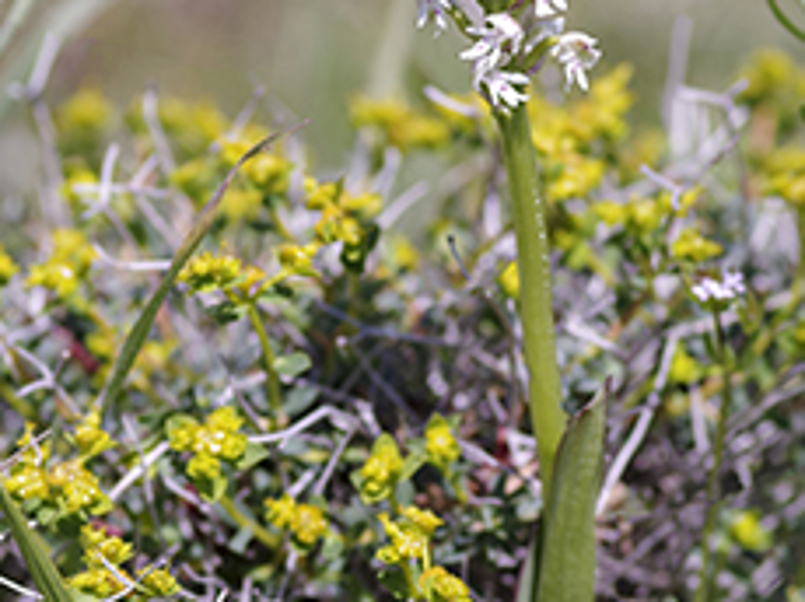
| the blade of grass near [169, 281] distance from viewpoint | 11.2 inches |
